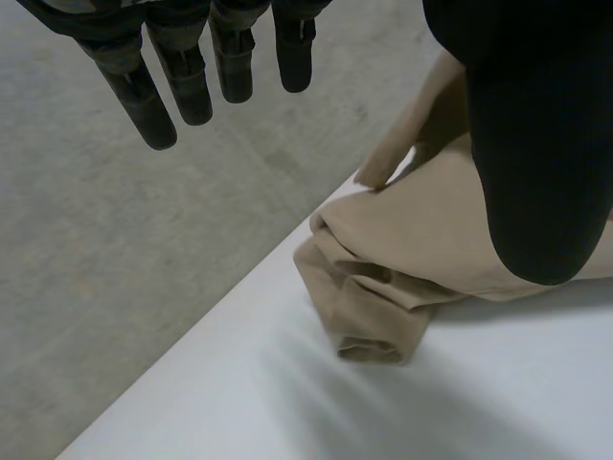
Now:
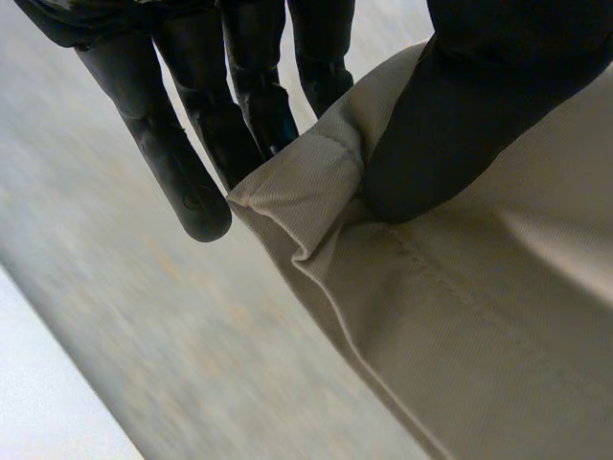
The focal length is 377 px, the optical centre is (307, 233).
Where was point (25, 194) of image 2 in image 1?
out of view
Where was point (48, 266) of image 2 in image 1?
out of view
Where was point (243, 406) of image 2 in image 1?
out of view
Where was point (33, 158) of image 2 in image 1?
out of view
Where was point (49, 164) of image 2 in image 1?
out of view
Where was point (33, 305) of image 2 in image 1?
out of view
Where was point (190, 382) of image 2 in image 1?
out of view
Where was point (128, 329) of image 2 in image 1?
out of view
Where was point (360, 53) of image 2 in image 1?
out of view
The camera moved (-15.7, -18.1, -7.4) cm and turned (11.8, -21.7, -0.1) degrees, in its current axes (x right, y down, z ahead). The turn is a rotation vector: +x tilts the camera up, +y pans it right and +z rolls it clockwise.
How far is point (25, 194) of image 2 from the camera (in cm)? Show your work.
Same point in image 1: out of view, so can't triangulate
Estimated depth ≈ 71.6 cm
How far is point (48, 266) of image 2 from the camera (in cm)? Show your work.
Same point in image 1: out of view, so can't triangulate
Estimated depth ≈ 68.7 cm
